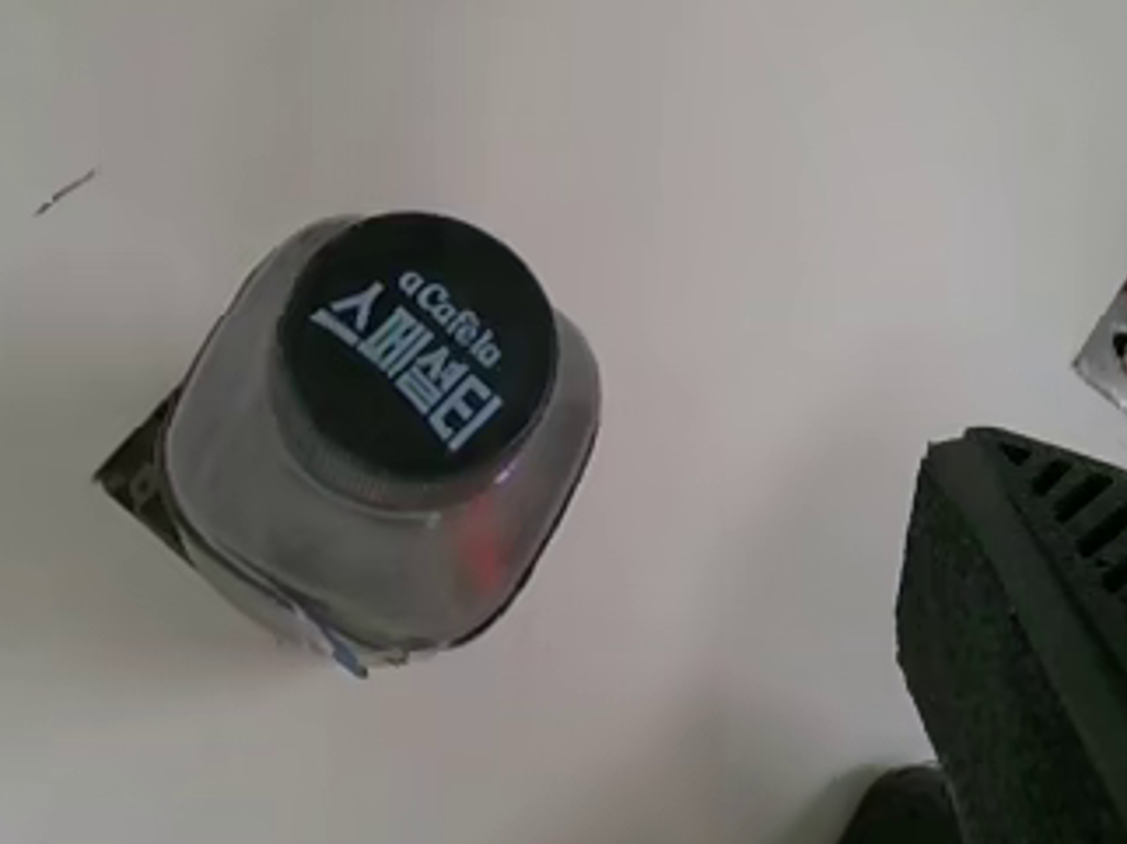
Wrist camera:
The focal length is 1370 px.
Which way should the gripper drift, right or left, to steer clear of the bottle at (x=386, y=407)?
right

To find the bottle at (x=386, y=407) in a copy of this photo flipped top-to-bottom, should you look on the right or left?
left

